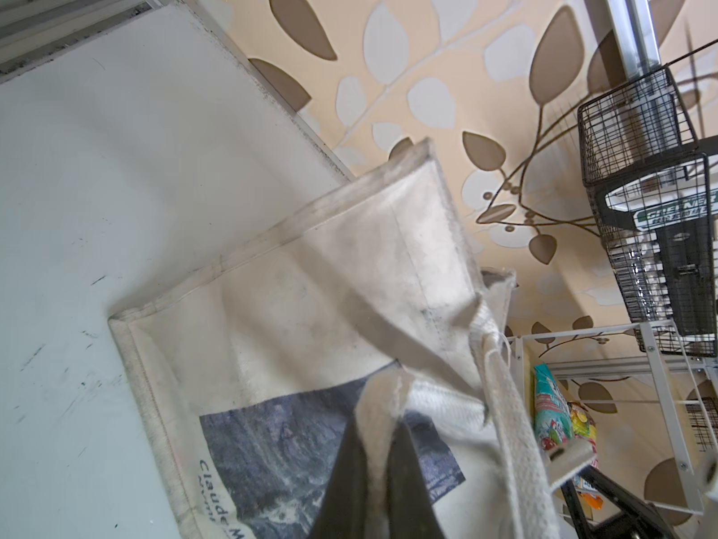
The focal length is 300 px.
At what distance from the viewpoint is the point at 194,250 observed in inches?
13.76

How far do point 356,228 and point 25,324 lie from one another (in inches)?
11.14

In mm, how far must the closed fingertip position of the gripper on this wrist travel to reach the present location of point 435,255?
89

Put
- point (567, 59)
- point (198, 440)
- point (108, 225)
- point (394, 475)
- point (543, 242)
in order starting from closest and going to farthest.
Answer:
point (394, 475), point (198, 440), point (108, 225), point (567, 59), point (543, 242)

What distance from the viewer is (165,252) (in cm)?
33.0

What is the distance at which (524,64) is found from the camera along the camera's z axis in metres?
0.377

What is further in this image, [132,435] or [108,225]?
[108,225]

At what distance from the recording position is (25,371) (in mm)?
248

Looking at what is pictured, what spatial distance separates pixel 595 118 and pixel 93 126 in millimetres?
578

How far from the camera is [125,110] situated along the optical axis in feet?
1.123

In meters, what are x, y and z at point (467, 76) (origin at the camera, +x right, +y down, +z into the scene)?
(0.152, -0.251, 0.407)

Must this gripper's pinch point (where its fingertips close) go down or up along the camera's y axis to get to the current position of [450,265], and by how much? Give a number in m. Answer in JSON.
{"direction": "up", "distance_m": 0.053}

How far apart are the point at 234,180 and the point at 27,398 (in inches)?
10.68

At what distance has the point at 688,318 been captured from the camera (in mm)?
383

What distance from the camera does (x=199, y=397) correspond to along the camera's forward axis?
0.269 m

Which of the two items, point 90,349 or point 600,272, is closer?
point 90,349

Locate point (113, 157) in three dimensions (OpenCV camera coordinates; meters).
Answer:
(-0.248, -0.107, 0.323)

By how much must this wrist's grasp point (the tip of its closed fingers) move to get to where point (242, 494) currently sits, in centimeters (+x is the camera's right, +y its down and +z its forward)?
(-9.9, 11.9, 15.6)

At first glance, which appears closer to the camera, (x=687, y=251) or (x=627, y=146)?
(x=687, y=251)

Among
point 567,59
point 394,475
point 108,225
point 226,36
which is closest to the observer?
point 394,475

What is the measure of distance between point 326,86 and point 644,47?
0.407 m

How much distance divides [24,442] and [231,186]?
285 millimetres

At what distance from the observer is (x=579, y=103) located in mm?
386

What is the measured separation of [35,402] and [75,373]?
0.085ft

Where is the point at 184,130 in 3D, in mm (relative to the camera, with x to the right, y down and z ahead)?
(-210, -158, 379)

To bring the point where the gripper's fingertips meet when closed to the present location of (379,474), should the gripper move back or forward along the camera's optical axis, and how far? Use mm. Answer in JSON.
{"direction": "back", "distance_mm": 23}

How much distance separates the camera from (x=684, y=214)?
293mm
